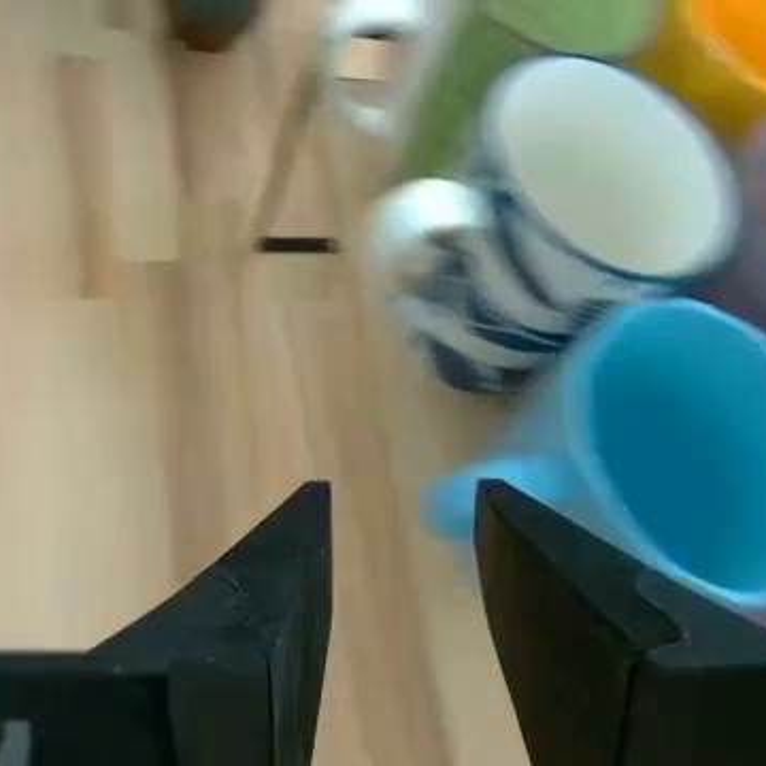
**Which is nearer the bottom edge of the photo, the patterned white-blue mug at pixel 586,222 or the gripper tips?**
the gripper tips

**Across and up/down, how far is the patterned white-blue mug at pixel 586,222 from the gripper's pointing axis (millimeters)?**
right: 56 mm; up: 31 mm

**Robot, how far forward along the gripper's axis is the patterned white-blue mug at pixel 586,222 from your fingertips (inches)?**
4.0 in

